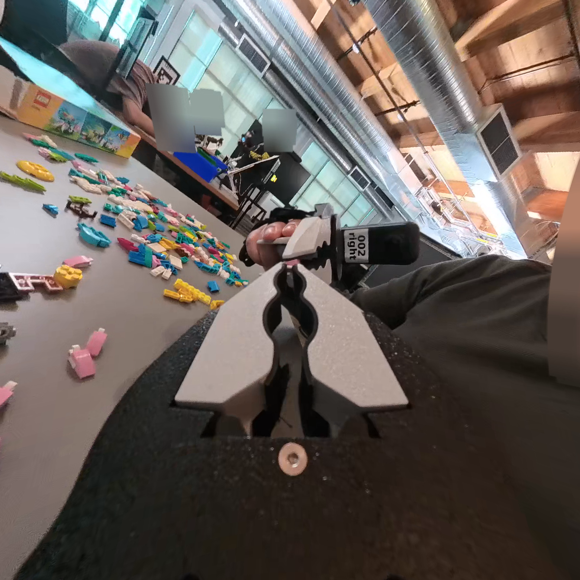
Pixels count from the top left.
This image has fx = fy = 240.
Operator: How far is the grey counter at (47, 314) away from the surface at (417, 252), in millimetres?
Robot: approx. 313 millimetres
Operator: How far is the surface at (196, 246) away from the surface at (530, 437), in millimetres?
Robot: approx. 468 millimetres
Operator: How far is the surface at (266, 340) away from the surface at (61, 59), in millimetres?
Robot: approx. 2323 millimetres
Operator: How far is the surface at (115, 85) away from the surface at (91, 59), in millimetres?
Robot: approx. 227 millimetres
